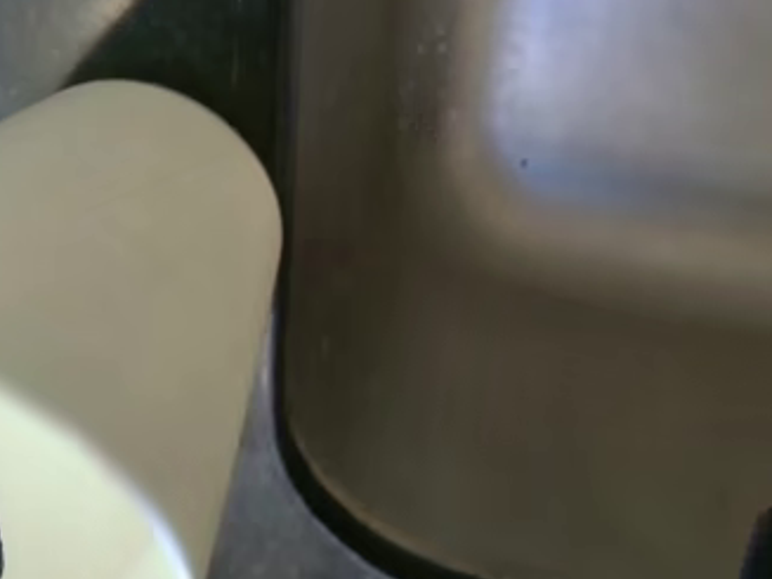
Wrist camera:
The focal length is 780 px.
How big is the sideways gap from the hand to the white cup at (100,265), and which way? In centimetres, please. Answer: Left 3.6 centimetres
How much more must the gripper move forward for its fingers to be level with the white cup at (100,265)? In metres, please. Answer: 0.014 metres
